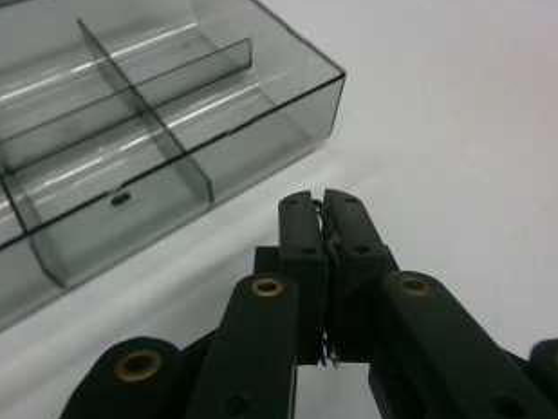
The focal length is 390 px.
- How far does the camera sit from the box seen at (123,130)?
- Approximately 179 mm
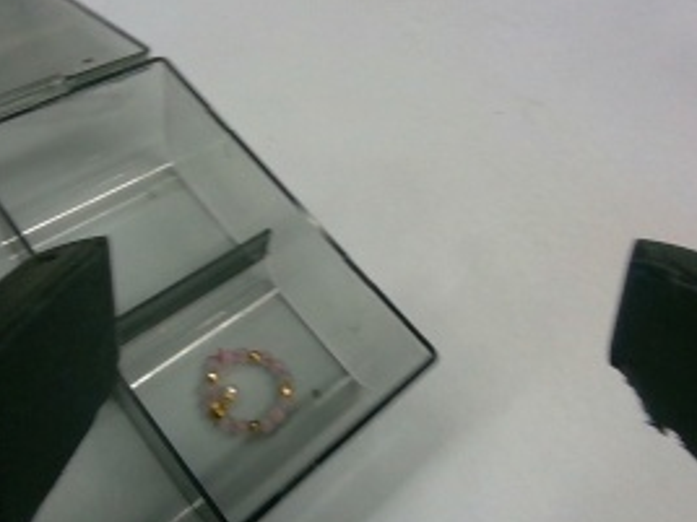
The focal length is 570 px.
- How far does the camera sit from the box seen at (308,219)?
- Approximately 154 mm
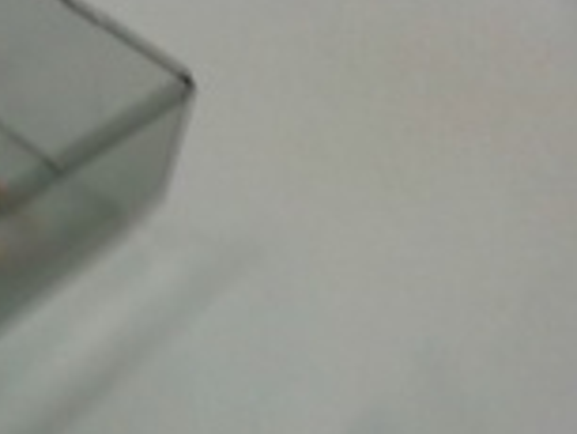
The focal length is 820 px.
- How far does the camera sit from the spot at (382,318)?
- Approximately 198 mm
